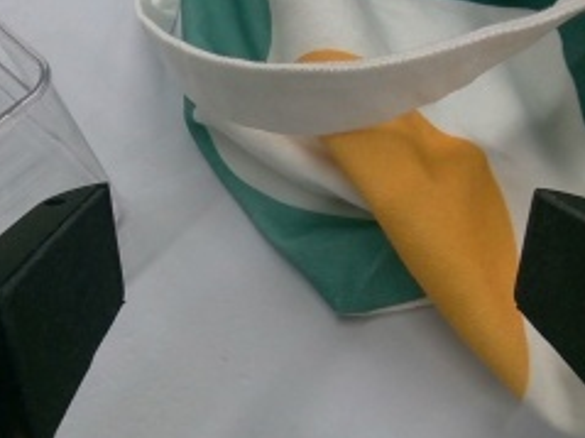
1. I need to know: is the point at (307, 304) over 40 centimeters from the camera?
no
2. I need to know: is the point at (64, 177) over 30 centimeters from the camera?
no
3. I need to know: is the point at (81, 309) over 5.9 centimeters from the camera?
yes
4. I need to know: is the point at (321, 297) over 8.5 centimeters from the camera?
yes
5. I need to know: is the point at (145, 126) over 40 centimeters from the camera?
no
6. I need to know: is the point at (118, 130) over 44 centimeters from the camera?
no
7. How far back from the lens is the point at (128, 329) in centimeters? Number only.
19.1
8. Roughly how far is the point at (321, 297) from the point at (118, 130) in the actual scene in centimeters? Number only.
11.5
